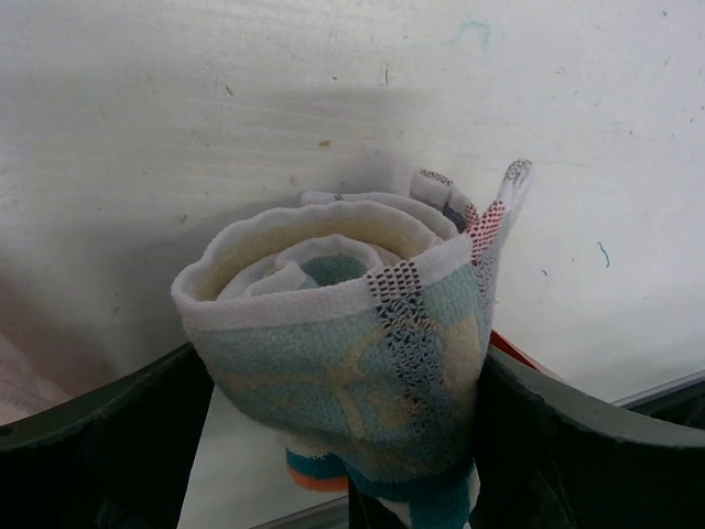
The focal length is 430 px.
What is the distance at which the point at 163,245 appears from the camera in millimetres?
130

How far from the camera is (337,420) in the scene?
0.335 feet

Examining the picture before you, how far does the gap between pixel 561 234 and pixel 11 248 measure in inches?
8.51

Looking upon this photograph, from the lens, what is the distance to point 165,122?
11.6 cm

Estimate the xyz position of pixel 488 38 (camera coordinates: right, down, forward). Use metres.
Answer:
(0.044, -0.079, 0.147)

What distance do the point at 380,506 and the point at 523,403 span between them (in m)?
0.074

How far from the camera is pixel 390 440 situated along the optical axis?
10.6 cm

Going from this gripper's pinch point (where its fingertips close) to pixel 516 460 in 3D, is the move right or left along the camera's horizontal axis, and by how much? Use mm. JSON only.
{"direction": "right", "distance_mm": 43}

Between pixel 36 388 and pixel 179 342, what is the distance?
4.2 centimetres

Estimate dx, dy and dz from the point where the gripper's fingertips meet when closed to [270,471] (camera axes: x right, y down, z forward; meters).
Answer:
(-0.033, 0.069, 0.048)

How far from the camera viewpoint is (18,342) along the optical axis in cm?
12.4

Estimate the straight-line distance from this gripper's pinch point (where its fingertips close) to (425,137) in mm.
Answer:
78

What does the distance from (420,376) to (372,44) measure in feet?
0.327

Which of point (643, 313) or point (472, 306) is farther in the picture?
point (643, 313)

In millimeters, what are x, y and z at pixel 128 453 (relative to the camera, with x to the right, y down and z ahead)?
(-48, 39, 89)

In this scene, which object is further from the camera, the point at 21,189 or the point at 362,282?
the point at 21,189

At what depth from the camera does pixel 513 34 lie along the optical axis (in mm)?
150

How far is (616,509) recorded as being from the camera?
0.200 feet

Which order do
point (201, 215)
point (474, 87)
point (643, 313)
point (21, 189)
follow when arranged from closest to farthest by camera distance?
point (21, 189)
point (201, 215)
point (474, 87)
point (643, 313)

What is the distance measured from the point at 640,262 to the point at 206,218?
0.249 m

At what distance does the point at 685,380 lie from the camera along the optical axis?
0.374 metres

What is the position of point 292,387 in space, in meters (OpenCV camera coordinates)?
(-0.015, 0.027, 0.096)

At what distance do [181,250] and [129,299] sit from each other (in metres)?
0.022

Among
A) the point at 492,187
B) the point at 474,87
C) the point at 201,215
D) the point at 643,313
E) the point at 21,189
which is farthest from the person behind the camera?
the point at 643,313

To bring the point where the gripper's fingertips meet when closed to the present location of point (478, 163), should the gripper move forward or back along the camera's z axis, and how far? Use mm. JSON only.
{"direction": "forward", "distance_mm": 21}

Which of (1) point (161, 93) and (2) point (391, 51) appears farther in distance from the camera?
(2) point (391, 51)

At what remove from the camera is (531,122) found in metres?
0.172
